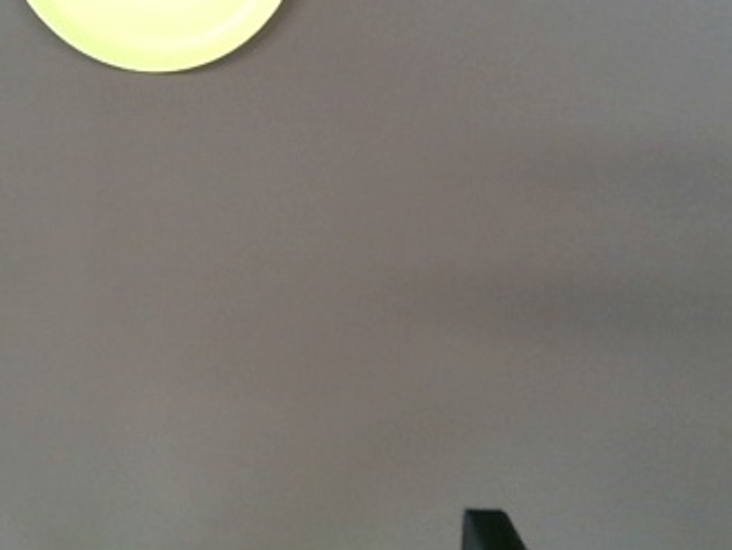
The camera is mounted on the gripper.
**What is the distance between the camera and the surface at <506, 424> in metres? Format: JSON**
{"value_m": 0.665}

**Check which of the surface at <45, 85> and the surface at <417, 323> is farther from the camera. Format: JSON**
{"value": "surface at <417, 323>"}

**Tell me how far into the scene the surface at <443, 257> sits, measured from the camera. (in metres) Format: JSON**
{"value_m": 0.608}

